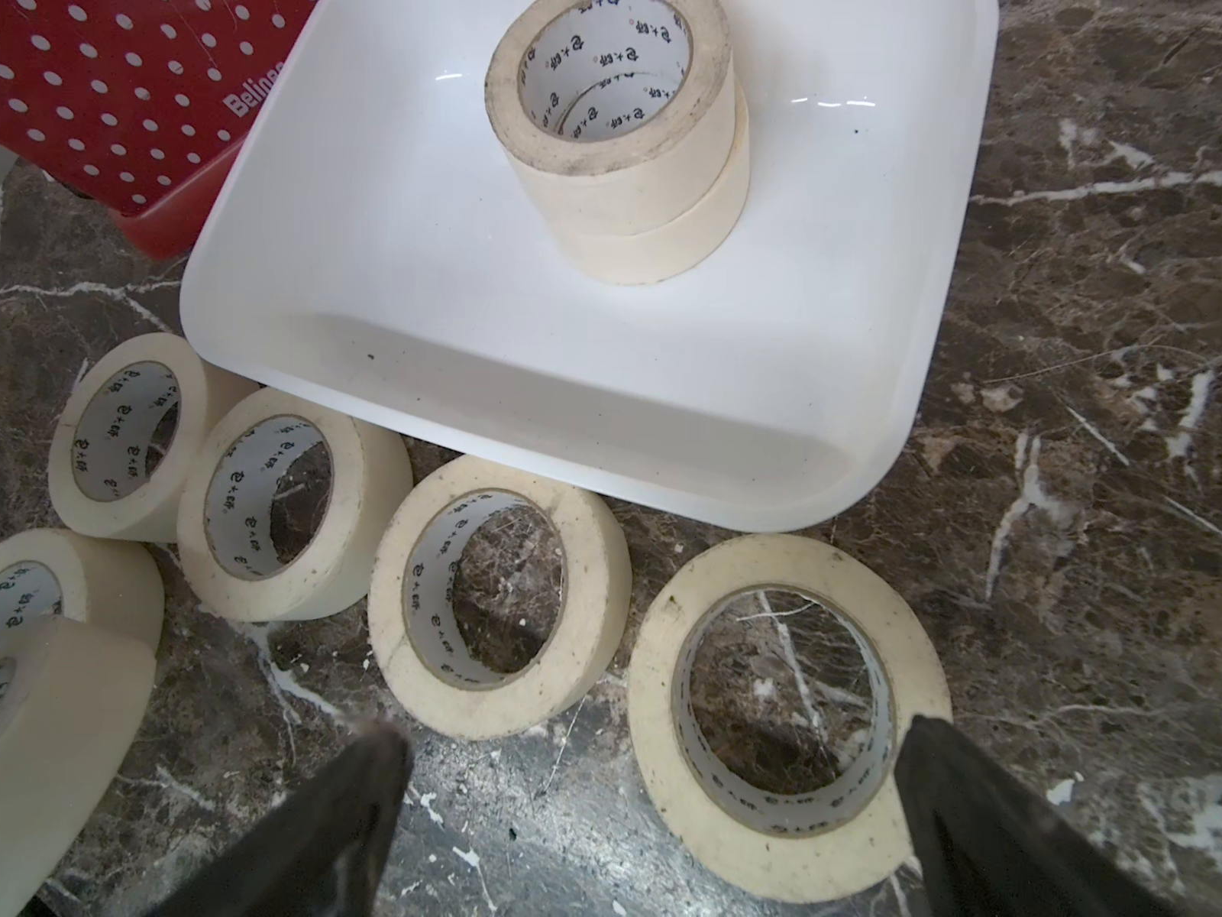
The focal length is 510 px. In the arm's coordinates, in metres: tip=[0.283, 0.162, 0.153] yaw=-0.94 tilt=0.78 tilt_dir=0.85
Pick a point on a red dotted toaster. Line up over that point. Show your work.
Red dotted toaster: at (101, 87)
Going straight down, the gripper lands at: (728, 674)
Offset right in the image ≈ -0.324 m
Offset up in the image ≈ 0.282 m
Image right, in the arm's axes = (cos(yaw), sin(yaw)) = (cos(-0.94), sin(-0.94)) = (0.590, -0.808)
Image up, in the arm's axes = (-sin(yaw), cos(yaw)) = (0.808, 0.590)
Move = offset right * image right + offset up * image up = -0.324 * (0.590, -0.808) + 0.282 * (0.808, 0.590) = (0.037, 0.428) m
Goal = tip + move = (0.283, 0.162) + (0.037, 0.428) = (0.320, 0.590) m
Distance to move = sqrt(0.037^2 + 0.428^2) = 0.430 m
Already lined up (within 0.02 m)? 0.430 >= 0.02, so no
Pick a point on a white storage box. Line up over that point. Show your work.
White storage box: at (419, 263)
Going straight down, the gripper lands at: (728, 674)
Offset right in the image ≈ -0.183 m
Offset up in the image ≈ 0.220 m
Image right, in the arm's axes = (cos(yaw), sin(yaw)) = (cos(-0.94), sin(-0.94)) = (0.590, -0.808)
Image up, in the arm's axes = (-sin(yaw), cos(yaw)) = (0.808, 0.590)
Move = offset right * image right + offset up * image up = -0.183 * (0.590, -0.808) + 0.220 * (0.808, 0.590) = (0.070, 0.278) m
Goal = tip + move = (0.283, 0.162) + (0.070, 0.278) = (0.353, 0.440) m
Distance to move = sqrt(0.070^2 + 0.278^2) = 0.287 m
Already lined up (within 0.02 m)? 0.287 >= 0.02, so no
